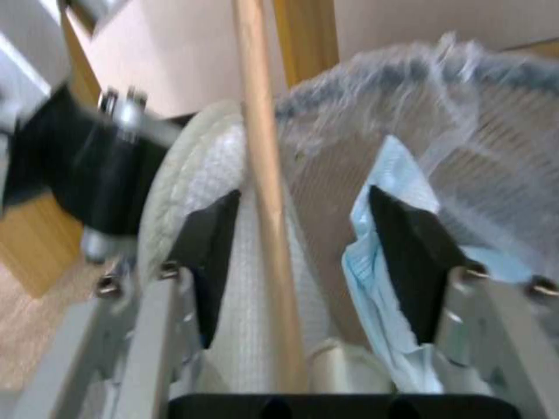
Not the pixel distance, the real one: how far is pixel (170, 67) from pixel (525, 38)?
Options: 99.3 cm | 192.0 cm
Answer:
99.3 cm
Verify: pixel (129, 70) has smaller depth from the camera than pixel (422, 31).
Options: No | Yes
Answer:
No
Say the depth of pixel (525, 38).
Options: 122.3 cm | 64.8 cm
Answer:
64.8 cm
